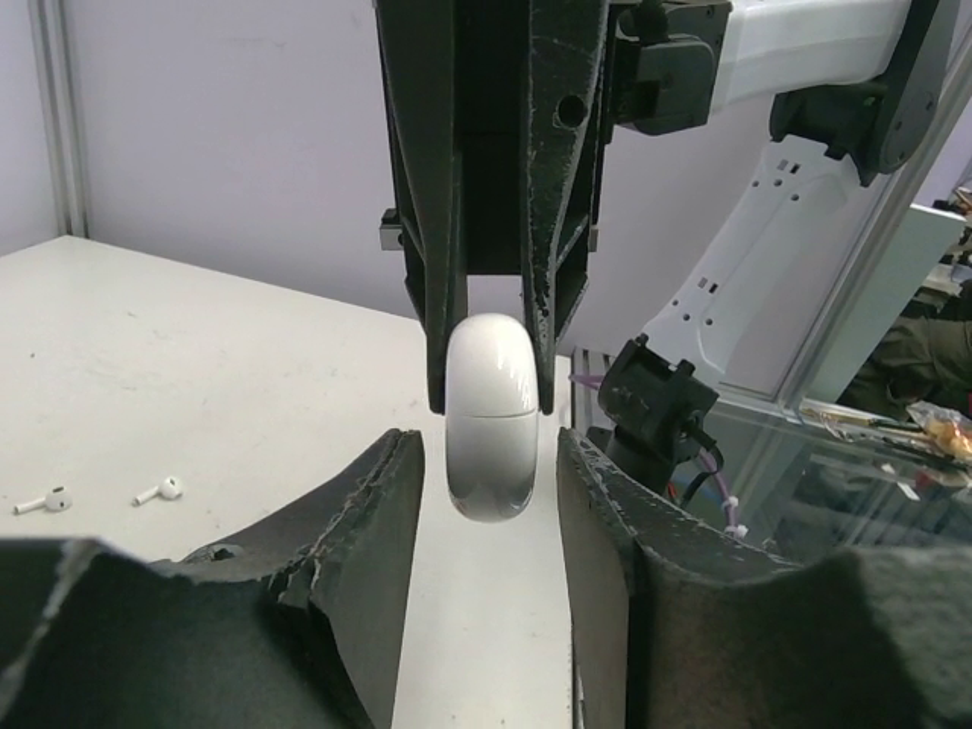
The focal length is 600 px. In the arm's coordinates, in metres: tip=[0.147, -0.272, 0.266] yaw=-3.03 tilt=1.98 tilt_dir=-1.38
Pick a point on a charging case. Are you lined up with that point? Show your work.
Charging case: pixel (494, 418)
Where the gripper would land, going straight down: (487, 442)
Gap right in the picture ≈ -0.002 m
Gap up in the picture ≈ -0.020 m (measured in the arm's xy plane; from this camera angle, the point appears above the landing spot)
Picture right, in the arm's axes = (cos(yaw), sin(yaw)) = (cos(-3.03), sin(-3.03)) = (-0.994, -0.111)
Picture up, in the arm's axes = (-sin(yaw), cos(yaw)) = (0.111, -0.994)
Move = gap right * picture right + gap up * picture up = -0.002 * (-0.994, -0.111) + (-0.020) * (0.111, -0.994) = (0.000, 0.020) m
Target = tip + move = (0.147, -0.272) + (0.000, 0.020) = (0.147, -0.252) m
Length of the move = sqrt(0.000^2 + 0.020^2) = 0.02000 m
Lined up (within 0.02 m)? 0.02000 >= 0.02, so no
